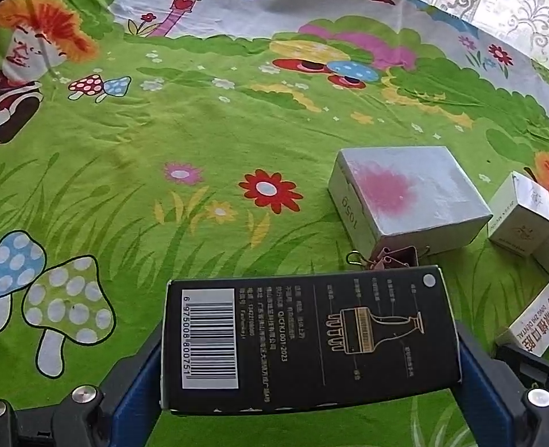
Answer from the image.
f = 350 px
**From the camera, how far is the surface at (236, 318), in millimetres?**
About 92 millimetres

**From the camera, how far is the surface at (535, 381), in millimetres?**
About 133 millimetres

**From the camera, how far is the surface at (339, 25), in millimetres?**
About 391 millimetres

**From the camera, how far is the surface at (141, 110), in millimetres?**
About 256 millimetres

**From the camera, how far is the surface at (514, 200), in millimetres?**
About 204 millimetres

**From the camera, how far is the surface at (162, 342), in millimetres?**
About 88 millimetres

